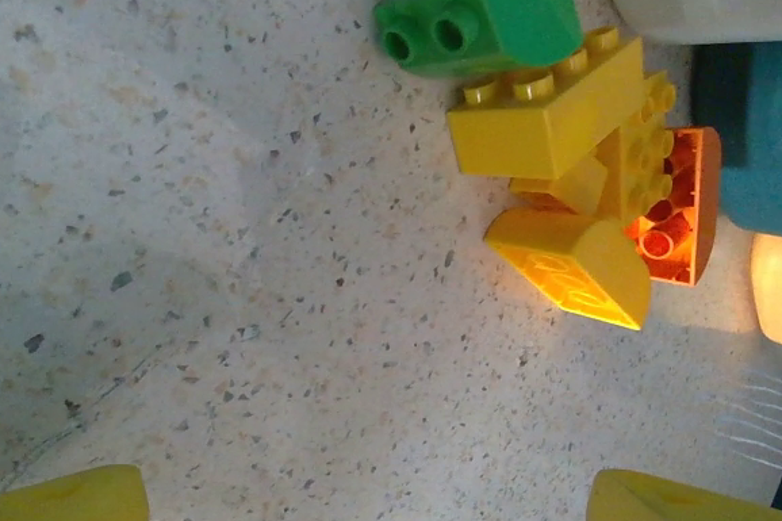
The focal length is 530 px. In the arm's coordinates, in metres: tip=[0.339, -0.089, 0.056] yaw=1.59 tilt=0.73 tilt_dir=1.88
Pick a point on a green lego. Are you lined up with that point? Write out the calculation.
Green lego: at (444, 25)
Going straight down, the gripper lands at: (242, 403)
Offset right in the image ≈ 0.041 m
Offset up in the image ≈ 0.084 m
Image right, in the arm's axes = (cos(yaw), sin(yaw)) = (cos(1.59), sin(1.59)) = (-0.019, 1.000)
Image up, in the arm's axes = (-sin(yaw), cos(yaw)) = (-1.000, -0.019)
Move = offset right × image right + offset up × image up = 0.041 × (-0.019, 1.000) + 0.084 × (-1.000, -0.019) = (-0.085, 0.039) m
Target = tip + move = (0.339, -0.089) + (-0.085, 0.039) = (0.254, -0.050) m
Length of the move = √((-0.085)² + 0.039²) = 0.094 m
Lined up (within 0.02 m)? 0.094 ≥ 0.02, so no
